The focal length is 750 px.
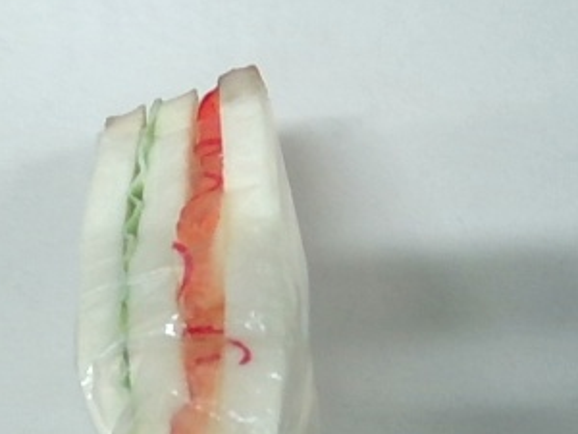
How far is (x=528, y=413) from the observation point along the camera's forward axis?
283mm

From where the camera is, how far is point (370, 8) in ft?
0.88

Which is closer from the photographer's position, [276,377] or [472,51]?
[276,377]

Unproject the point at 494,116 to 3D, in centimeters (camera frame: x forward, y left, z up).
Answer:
(27.0, -7.1, 3.4)

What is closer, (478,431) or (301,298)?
(301,298)

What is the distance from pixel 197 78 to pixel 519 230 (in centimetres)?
12.8

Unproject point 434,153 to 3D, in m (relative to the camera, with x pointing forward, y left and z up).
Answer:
(0.273, -0.051, 0.022)

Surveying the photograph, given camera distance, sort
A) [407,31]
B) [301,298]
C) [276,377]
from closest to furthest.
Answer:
[276,377] → [301,298] → [407,31]

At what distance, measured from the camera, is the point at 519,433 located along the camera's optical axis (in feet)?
0.93

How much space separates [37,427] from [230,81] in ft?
0.57

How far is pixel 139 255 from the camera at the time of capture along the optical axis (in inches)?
6.58

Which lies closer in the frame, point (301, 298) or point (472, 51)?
point (301, 298)

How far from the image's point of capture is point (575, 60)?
26.8cm

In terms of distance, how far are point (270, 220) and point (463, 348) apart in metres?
0.14

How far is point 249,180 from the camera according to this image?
174 millimetres

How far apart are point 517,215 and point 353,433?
10.2cm

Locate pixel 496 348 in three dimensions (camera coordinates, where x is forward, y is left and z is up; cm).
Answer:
(28.0, -7.7, -4.9)

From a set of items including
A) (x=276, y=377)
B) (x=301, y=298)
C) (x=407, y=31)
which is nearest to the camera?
(x=276, y=377)

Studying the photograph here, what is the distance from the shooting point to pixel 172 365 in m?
0.15

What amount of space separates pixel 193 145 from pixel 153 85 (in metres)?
0.10

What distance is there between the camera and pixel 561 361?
280 millimetres

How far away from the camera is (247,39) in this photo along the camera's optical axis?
27.0cm

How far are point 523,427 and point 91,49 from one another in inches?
8.40
